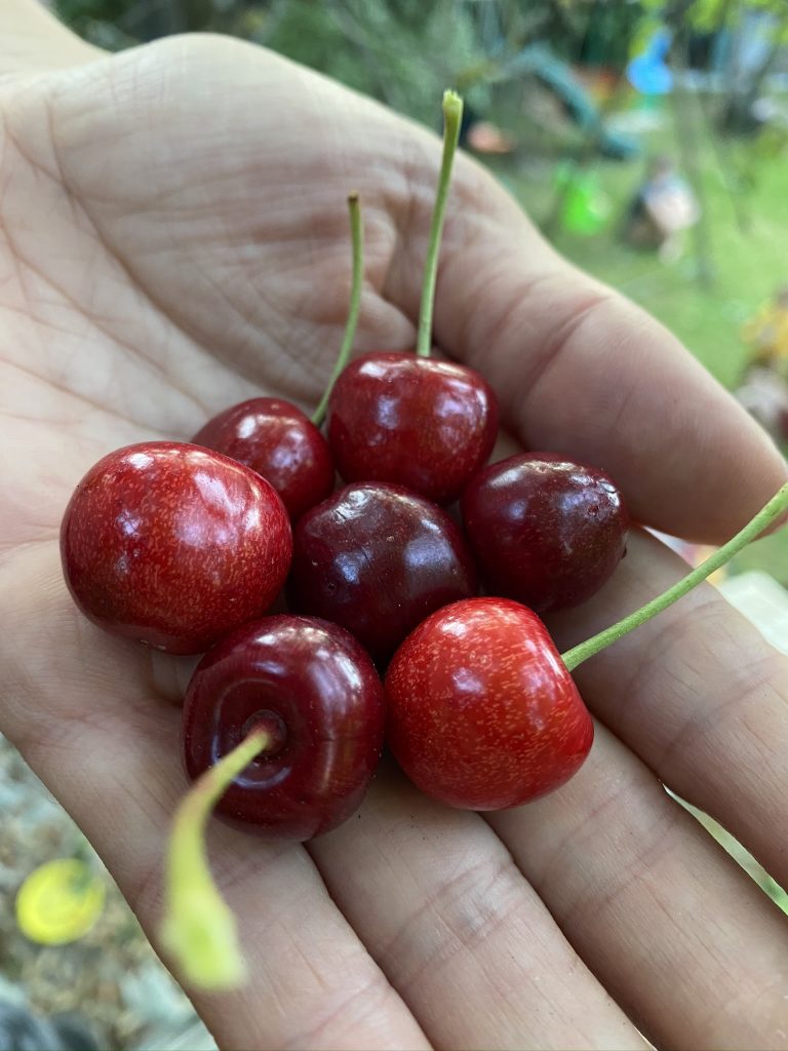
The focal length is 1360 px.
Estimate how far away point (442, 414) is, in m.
0.154
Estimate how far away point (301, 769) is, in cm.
12.8
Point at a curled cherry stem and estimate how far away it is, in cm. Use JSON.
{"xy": [194, 883], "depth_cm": 10.4}
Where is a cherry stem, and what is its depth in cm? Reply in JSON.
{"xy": [437, 220], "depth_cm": 16.6}
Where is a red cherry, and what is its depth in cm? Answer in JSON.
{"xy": [173, 544], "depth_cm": 13.4}
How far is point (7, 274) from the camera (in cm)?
17.6
